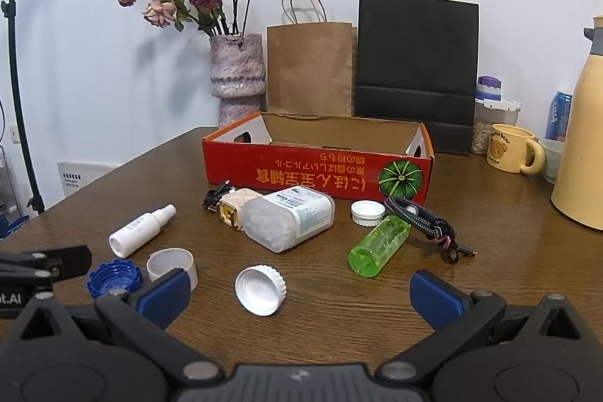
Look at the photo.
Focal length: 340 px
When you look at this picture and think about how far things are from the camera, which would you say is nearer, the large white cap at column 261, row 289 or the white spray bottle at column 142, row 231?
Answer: The large white cap
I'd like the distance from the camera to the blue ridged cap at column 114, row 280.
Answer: 27.5 centimeters
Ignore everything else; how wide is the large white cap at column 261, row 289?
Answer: 4.3 centimeters
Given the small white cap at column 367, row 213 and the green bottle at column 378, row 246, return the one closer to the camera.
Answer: The green bottle
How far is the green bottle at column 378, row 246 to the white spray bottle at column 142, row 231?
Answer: 25.1 centimeters
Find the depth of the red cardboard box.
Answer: 45.7 centimeters
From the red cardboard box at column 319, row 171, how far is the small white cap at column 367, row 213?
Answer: 9.8 centimeters
